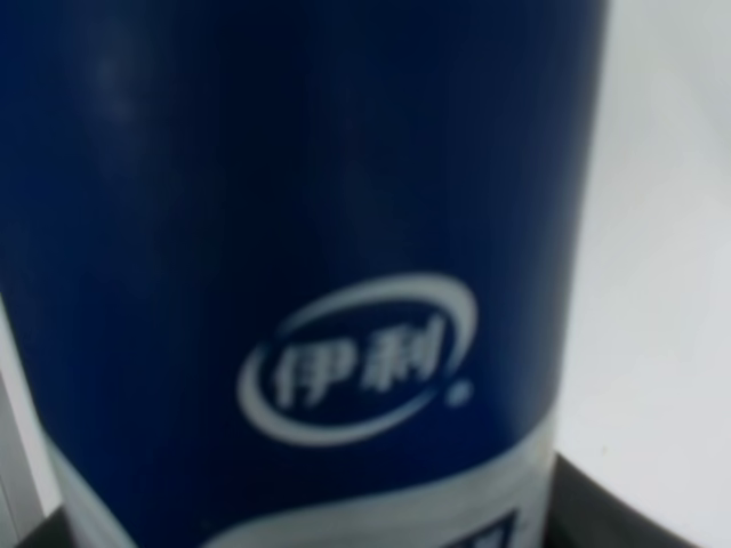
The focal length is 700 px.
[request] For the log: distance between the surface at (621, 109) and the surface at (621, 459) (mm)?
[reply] 154
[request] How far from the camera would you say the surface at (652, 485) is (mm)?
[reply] 310
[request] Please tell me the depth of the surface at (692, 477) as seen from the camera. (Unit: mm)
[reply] 310
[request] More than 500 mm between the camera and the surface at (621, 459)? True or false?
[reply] false
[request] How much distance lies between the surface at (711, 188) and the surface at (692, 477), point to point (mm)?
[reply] 127
